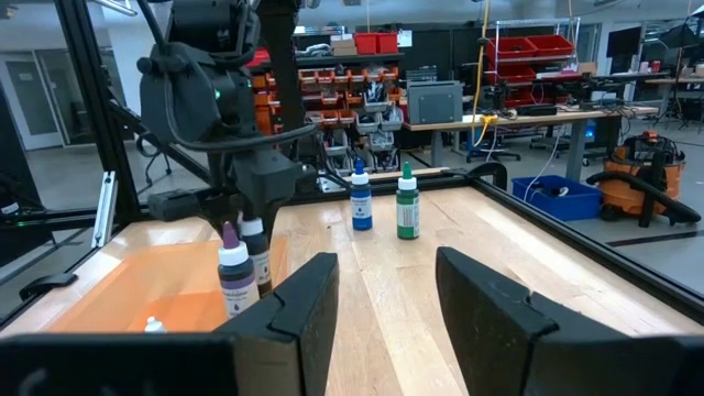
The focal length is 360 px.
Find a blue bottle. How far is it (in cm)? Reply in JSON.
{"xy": [360, 190], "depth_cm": 57.3}
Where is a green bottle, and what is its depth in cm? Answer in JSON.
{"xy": [407, 193], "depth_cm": 52.6}
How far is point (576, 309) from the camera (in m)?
0.37
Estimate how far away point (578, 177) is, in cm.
278.3
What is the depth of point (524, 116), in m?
2.40
